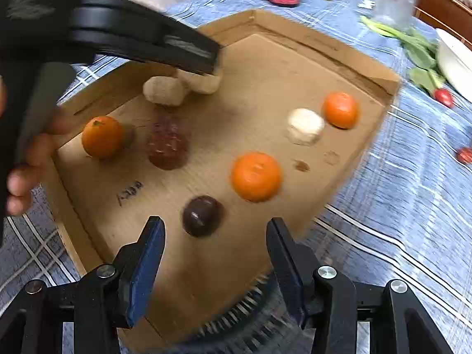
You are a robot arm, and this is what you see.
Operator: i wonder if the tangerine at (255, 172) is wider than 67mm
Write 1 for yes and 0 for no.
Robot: 0
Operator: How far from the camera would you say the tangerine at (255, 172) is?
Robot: 157mm
